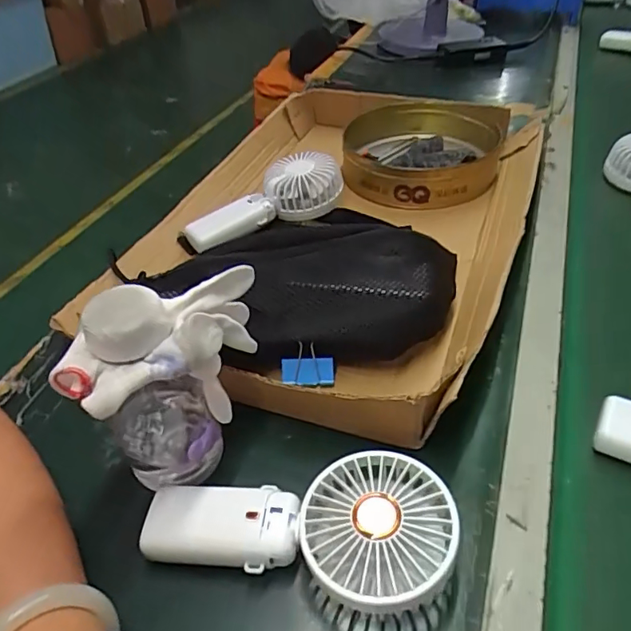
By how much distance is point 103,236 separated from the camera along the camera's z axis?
1.90 meters

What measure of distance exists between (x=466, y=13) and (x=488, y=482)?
1.06 meters

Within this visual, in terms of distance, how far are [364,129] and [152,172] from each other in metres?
1.48

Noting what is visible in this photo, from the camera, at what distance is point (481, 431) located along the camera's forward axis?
0.38 meters

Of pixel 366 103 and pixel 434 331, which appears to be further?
pixel 366 103

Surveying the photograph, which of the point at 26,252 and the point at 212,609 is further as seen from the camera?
the point at 26,252

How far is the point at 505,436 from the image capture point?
1.225 feet

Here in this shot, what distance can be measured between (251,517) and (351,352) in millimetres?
150

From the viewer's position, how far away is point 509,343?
1.438 feet

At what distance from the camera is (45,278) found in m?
1.90

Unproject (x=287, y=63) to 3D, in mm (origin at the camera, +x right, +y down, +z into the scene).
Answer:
(-68, -608, 1257)

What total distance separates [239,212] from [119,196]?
159.2 centimetres

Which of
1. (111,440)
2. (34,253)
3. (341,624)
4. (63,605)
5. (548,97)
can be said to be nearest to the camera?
(63,605)

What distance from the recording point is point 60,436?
0.40 meters

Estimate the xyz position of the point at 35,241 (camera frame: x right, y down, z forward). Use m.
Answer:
(-1.031, -0.272, 1.917)

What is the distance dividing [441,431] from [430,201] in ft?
0.99

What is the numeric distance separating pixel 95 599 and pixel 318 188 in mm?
412

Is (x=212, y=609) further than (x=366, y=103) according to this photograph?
No

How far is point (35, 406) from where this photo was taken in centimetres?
41.2

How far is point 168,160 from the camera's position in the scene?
6.594 feet

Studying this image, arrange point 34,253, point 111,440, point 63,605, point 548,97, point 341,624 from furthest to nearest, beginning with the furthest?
1. point 34,253
2. point 548,97
3. point 111,440
4. point 341,624
5. point 63,605

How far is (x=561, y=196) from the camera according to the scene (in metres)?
0.62

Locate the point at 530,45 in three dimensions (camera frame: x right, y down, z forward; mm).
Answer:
(413, -519, 1000)
